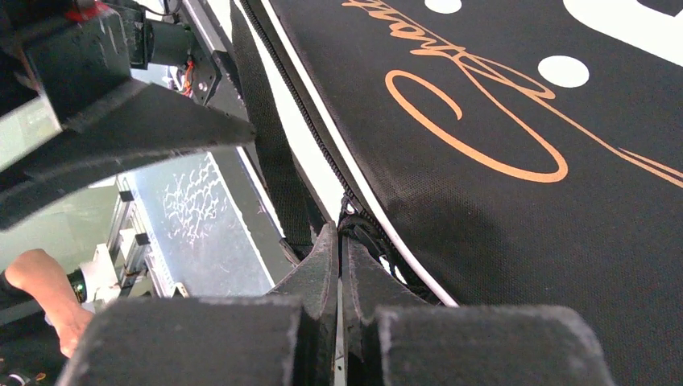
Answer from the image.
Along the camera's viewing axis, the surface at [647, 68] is 0.201 m out.
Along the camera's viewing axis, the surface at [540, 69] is 0.230 m out.
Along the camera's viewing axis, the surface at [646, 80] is 0.202 m out.
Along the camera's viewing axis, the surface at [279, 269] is 0.466 m out.
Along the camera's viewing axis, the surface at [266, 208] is 0.472 m out.
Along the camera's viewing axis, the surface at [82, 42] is 0.156 m out.
